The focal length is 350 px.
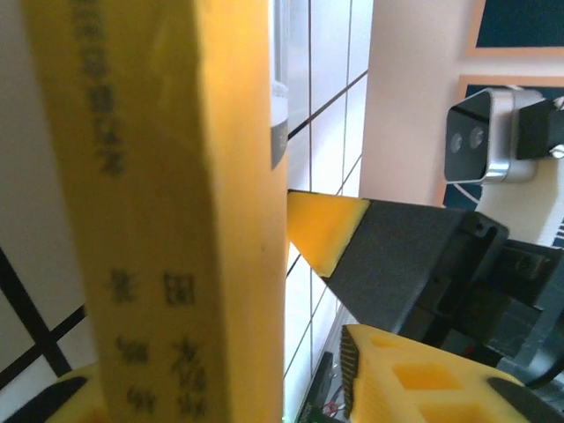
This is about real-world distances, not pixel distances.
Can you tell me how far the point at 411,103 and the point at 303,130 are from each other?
284 millimetres

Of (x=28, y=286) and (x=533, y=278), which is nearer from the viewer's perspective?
(x=28, y=286)

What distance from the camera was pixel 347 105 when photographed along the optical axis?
0.332m

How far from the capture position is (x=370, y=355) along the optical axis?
72mm

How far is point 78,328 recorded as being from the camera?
97mm

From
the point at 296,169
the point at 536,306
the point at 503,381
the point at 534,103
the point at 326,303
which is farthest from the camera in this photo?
the point at 326,303

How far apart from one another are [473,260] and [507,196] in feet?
0.142

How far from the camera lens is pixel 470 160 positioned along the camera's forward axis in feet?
0.568

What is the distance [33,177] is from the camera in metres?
0.078

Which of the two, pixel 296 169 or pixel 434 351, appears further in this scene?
pixel 296 169

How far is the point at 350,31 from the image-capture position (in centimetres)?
29.6

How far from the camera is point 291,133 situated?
21.5 centimetres

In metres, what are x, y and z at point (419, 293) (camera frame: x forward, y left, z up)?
(0.131, -0.053, -0.030)

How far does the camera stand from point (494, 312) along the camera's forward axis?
4.81 inches

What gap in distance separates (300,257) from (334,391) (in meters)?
0.302

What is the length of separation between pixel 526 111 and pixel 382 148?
353 mm

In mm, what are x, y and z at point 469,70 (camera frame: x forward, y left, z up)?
(419, -229, 173)

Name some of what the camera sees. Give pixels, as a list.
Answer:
- book (177, 221)
